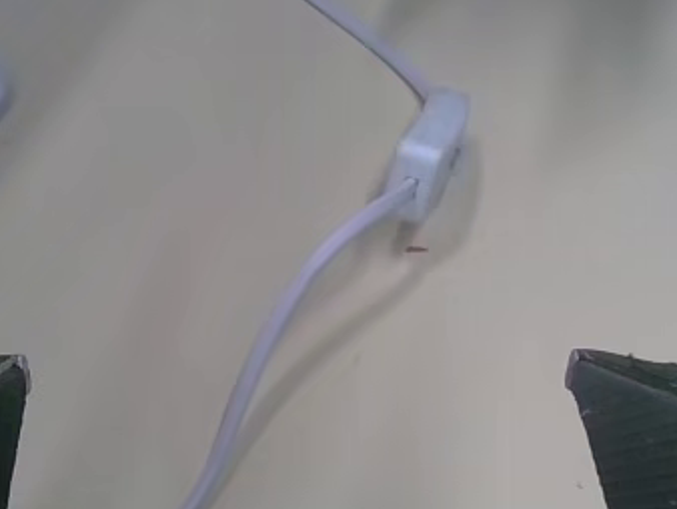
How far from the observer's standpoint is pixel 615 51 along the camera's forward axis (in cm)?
31.9

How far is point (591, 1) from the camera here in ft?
1.106

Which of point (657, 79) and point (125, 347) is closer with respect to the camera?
point (125, 347)

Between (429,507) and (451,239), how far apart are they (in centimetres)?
9.0

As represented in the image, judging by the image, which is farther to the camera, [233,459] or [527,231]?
[527,231]

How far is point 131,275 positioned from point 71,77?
101 millimetres

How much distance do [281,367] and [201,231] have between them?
56mm

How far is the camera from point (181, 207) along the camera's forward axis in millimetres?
263

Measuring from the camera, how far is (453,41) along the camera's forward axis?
1.046 feet

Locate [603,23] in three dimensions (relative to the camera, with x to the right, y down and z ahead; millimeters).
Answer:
(102, -90, 329)

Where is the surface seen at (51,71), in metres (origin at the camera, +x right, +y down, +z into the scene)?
(-0.112, -0.072, 0.302)

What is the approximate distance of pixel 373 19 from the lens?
1.067ft

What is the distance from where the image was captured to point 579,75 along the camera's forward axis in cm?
31.0

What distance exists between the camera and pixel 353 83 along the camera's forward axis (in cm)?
30.3

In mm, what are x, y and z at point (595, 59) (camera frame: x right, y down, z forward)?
(96, -73, 316)

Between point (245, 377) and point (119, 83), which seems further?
point (119, 83)

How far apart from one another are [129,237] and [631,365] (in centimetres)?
19.0

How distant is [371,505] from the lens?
206 millimetres

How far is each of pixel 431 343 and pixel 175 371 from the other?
0.249 ft

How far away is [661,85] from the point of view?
12.16 inches

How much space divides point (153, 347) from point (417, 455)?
0.082m
